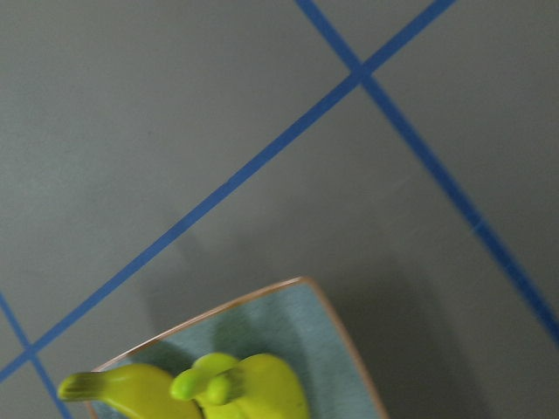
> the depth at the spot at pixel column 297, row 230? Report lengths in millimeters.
I'd say 325mm.
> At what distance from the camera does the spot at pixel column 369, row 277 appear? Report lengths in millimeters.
311mm.
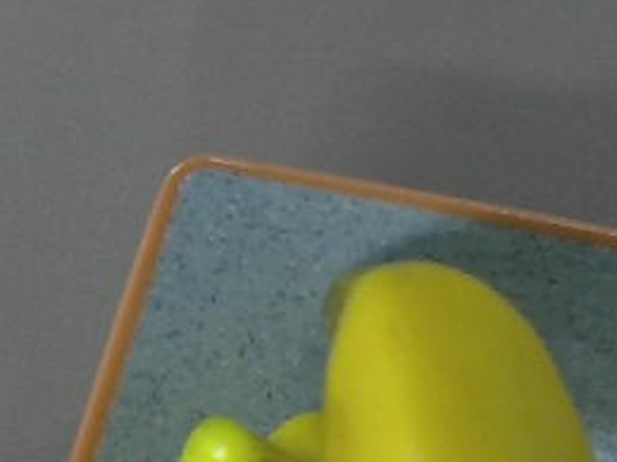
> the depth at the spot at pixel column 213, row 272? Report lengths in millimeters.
I'd say 224mm.
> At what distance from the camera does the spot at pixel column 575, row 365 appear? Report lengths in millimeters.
219mm.
